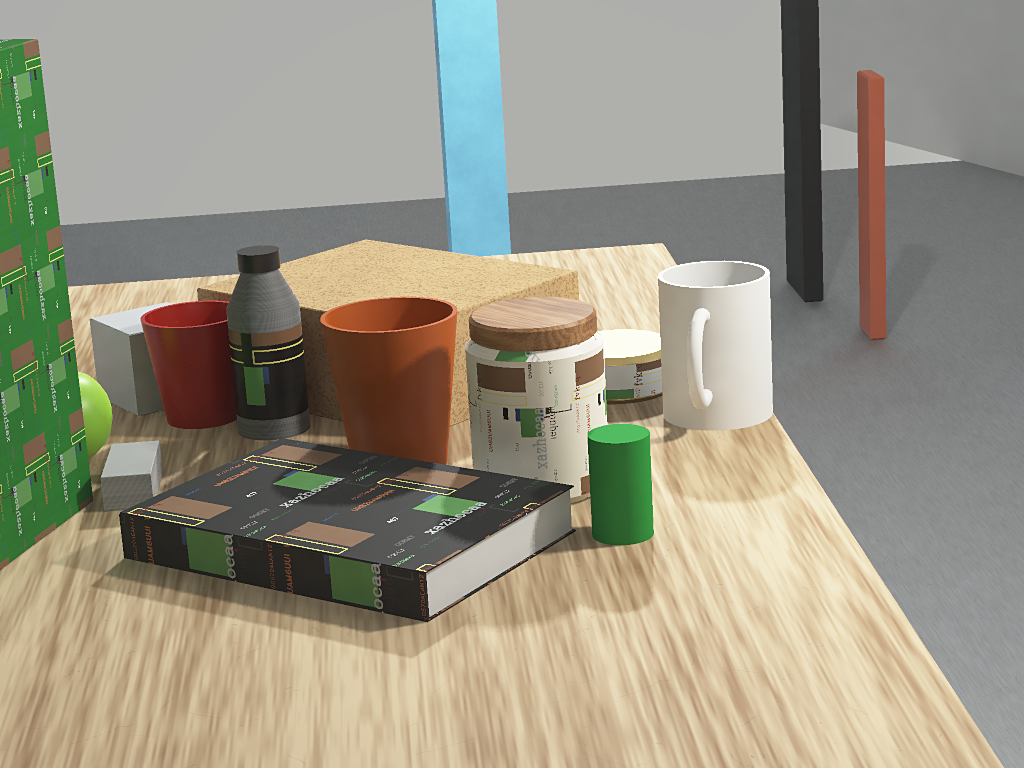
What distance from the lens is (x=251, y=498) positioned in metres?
1.321

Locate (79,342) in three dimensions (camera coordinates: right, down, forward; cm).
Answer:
(-36.5, -3.5, 181.7)

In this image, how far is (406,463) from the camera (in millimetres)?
1369

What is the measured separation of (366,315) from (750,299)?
26.2 cm

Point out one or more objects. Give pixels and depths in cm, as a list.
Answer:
- mug [715, 345]: 147.4 cm
- cup [394, 374]: 140.0 cm

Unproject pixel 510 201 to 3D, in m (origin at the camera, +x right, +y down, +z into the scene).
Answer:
(-0.004, -0.502, 5.928)

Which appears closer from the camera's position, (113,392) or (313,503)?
(313,503)

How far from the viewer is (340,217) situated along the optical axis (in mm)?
5854

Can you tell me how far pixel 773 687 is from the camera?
3.572 feet

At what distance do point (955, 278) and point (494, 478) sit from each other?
3.666 meters

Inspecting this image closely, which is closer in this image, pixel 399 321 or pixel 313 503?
pixel 313 503

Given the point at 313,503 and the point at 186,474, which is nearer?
the point at 313,503

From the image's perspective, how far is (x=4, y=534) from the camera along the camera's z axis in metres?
1.314

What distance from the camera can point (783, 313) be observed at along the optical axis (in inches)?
182.70

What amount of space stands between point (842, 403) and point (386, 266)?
2.452m

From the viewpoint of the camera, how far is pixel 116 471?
140.6 cm

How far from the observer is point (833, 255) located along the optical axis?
511.7 cm

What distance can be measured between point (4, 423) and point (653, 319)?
64.0 centimetres
